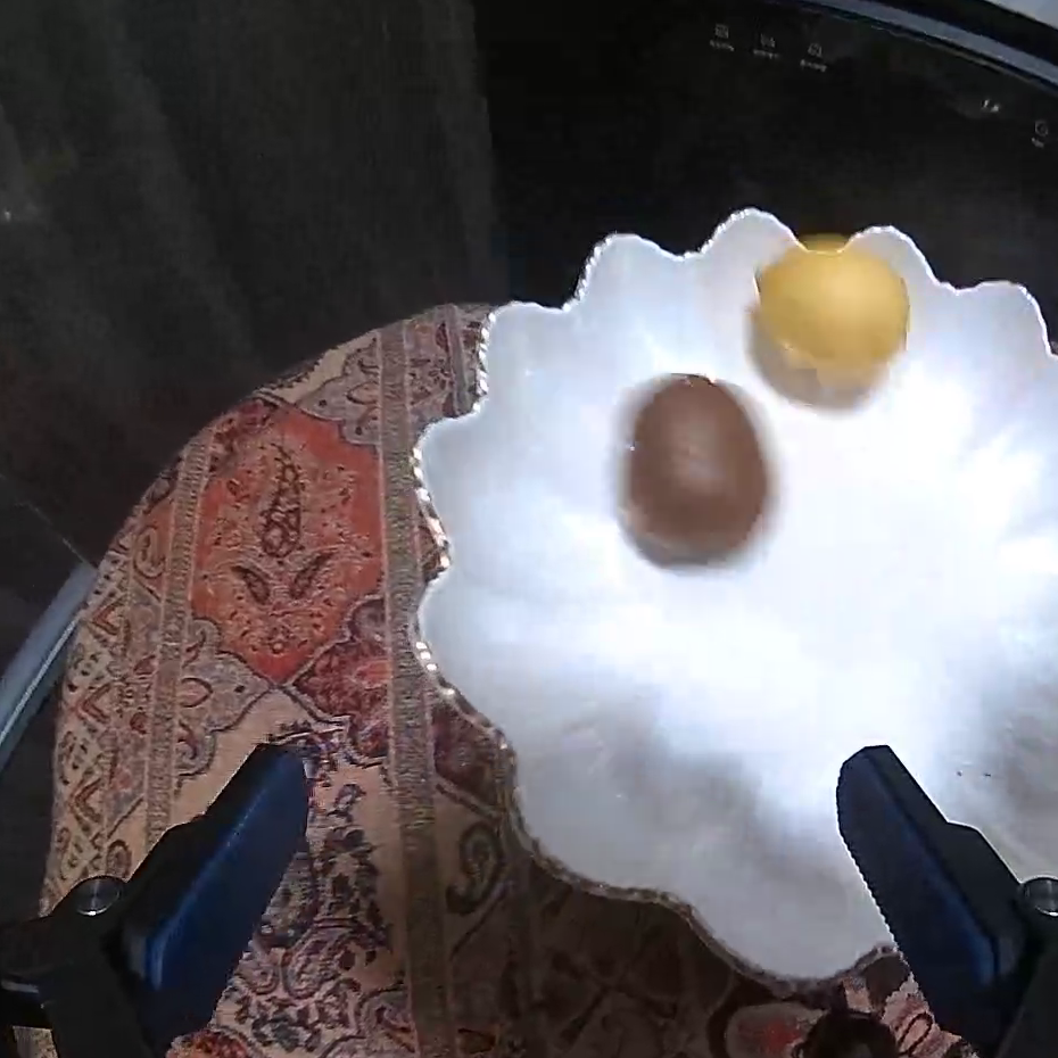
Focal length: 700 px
Prompt: Which wording, closer to or farther from, turns 'the brown kiwi is ___ the lens than the small dark fruit @ (854, 1049)' into an incorrect statement?
Response: closer to

Prompt: Compared with the spot now at the image centre, does the white scalloped bowl @ (1014, 696) slip out of the picture earlier or later when the camera turns left?
Response: earlier

